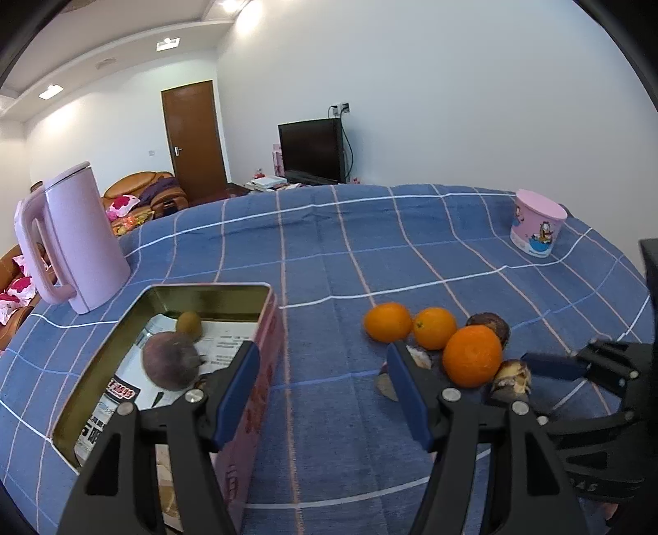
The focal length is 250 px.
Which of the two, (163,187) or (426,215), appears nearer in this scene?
(426,215)

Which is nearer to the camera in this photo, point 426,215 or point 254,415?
point 254,415

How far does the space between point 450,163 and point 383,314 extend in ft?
3.873

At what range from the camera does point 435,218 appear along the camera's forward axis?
0.363m

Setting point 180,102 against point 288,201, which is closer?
point 288,201

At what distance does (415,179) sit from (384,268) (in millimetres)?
1184

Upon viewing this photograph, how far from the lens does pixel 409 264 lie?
0.299 metres

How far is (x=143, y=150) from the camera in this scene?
278.3cm

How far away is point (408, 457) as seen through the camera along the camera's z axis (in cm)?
12.3

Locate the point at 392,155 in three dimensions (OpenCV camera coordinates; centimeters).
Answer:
(41.0, -73.3, 129.9)

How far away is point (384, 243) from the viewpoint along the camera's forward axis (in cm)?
34.5

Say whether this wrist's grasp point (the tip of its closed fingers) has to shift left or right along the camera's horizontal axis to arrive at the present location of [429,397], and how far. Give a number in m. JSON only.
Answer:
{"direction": "right", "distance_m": 0.036}

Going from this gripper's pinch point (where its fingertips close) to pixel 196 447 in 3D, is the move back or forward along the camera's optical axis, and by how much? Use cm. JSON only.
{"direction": "back", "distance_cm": 8.1}

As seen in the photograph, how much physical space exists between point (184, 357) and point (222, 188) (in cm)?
449.2

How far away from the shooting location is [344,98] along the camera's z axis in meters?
1.351

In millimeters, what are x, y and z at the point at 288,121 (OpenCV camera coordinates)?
(-312, -1475, 1975)

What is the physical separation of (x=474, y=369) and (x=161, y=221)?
0.482m

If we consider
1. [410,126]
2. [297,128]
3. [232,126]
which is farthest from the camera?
[232,126]

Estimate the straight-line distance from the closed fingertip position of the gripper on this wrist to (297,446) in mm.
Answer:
73

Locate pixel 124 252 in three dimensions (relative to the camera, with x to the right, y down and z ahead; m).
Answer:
(-0.374, -0.055, 0.369)

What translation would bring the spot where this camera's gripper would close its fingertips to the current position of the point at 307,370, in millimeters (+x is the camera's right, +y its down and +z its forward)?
(-11, 35, 58)

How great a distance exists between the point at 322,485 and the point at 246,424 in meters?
0.060

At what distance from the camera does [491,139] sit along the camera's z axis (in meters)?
0.784

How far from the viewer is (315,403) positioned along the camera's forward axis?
16.4 cm

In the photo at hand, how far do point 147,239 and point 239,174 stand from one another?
11.907ft

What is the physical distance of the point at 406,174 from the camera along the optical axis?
128.1cm

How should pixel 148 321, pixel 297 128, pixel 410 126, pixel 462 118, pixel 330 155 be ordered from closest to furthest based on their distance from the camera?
pixel 148 321
pixel 462 118
pixel 410 126
pixel 330 155
pixel 297 128
